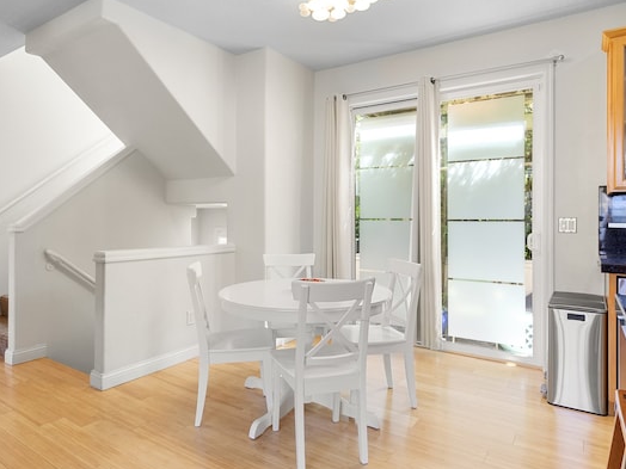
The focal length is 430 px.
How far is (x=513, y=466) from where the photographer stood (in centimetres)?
204

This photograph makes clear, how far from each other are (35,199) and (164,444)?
3272 mm

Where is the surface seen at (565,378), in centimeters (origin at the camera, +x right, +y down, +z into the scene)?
(154, 88, 266)

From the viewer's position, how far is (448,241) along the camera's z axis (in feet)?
12.4

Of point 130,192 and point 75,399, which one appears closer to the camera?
point 75,399

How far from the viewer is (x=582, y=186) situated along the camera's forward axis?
3.14 meters

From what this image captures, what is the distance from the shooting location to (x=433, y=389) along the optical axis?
9.61 feet

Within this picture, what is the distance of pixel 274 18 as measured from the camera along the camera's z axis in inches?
125

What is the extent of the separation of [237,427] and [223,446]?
201 mm

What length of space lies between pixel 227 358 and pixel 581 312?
83.5 inches

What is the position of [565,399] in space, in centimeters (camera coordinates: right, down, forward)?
(154, 101, 266)

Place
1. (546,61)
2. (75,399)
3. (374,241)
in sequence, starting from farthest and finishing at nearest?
(374,241) > (546,61) > (75,399)

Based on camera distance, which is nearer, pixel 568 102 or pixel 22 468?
pixel 22 468

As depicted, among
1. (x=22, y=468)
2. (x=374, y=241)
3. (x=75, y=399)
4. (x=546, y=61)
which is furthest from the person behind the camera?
(x=374, y=241)

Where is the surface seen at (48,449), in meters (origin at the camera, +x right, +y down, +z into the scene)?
(-1.33, 1.08, 2.12)

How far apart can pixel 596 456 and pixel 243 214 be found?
116 inches

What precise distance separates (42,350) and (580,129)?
4.52m

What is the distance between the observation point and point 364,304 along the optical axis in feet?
6.68

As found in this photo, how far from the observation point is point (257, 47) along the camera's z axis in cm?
372

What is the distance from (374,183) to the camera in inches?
163

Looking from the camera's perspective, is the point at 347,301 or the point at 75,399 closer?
the point at 347,301

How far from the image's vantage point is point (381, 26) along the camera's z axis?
3333 millimetres

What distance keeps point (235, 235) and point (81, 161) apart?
216 centimetres
